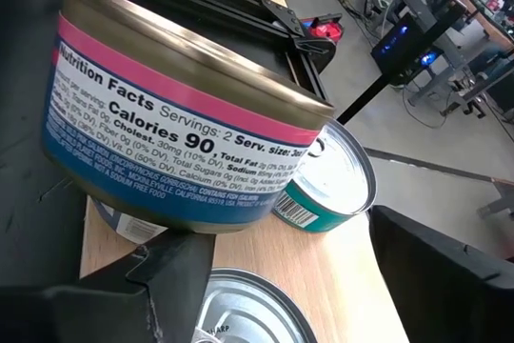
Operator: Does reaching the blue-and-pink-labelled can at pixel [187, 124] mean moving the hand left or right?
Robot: Left, that's it.
